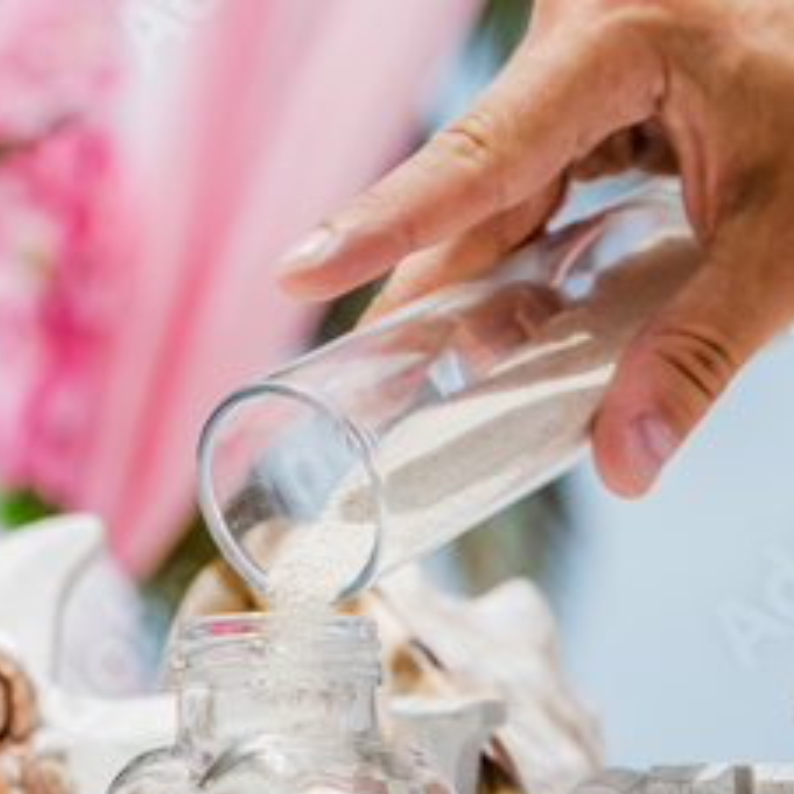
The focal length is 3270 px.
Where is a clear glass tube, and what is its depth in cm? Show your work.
Location: (435, 407)
Edge pixels: (225, 554), (690, 229)
Apparent size = √((690 − 225)² + (554 − 229)²) = 567 px
True size ≈ 11.6 cm
Distance from the camera = focal length × true size ÷ apparent size = 3270 × 11.6 ÷ 567 = 66.9 cm
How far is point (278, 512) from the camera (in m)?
0.668
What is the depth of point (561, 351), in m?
0.697
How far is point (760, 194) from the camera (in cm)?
69.8
